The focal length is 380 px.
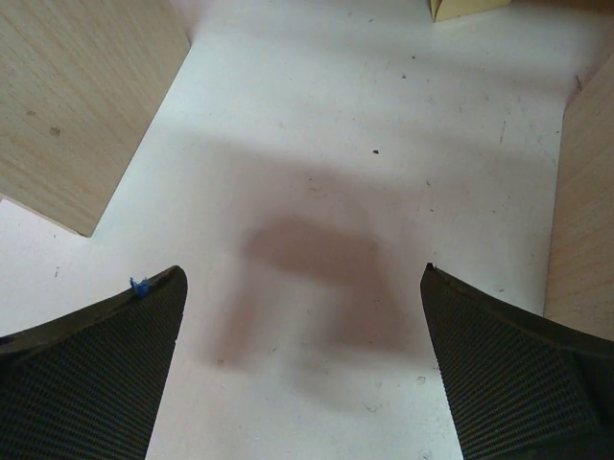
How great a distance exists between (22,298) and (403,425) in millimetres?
211

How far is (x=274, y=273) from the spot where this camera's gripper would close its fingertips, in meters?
0.051

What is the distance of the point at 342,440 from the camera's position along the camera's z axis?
0.168m

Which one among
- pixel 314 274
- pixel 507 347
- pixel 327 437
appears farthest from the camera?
pixel 314 274

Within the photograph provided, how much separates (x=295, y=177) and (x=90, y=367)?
0.501 ft

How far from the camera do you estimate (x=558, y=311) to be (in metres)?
0.165

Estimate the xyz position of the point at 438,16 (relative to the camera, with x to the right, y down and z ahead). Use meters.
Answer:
(0.086, -0.139, 0.243)

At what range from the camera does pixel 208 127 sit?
0.236m

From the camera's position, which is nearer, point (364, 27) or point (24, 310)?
point (24, 310)

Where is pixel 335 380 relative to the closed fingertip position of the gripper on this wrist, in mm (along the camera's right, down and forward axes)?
(15, 53, 27)

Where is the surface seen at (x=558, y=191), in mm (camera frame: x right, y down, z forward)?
(132, -20, 196)

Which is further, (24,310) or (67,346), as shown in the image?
(24,310)

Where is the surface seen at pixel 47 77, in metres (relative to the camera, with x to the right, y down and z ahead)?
(-0.114, -0.067, 0.164)

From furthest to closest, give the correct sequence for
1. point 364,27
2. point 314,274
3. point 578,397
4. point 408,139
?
point 364,27 > point 408,139 > point 314,274 > point 578,397

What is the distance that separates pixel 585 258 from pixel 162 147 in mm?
229

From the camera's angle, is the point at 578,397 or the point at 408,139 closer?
the point at 578,397

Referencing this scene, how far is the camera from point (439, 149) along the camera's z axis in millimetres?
215

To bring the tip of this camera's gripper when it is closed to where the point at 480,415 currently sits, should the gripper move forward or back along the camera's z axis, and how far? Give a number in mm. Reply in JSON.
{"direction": "back", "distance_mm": 50}

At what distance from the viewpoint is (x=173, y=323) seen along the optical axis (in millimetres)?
134

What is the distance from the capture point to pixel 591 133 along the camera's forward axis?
17.8 cm

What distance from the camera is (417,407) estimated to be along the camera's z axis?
16.9 cm

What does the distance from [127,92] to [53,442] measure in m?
0.192

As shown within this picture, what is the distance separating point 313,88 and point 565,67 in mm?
153

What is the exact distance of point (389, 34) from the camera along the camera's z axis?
24.8cm

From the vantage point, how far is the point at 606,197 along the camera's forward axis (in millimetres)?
151

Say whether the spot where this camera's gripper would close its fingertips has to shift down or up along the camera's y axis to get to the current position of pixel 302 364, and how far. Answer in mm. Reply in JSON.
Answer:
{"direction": "down", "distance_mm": 47}

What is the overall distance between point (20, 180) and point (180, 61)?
13.5 cm
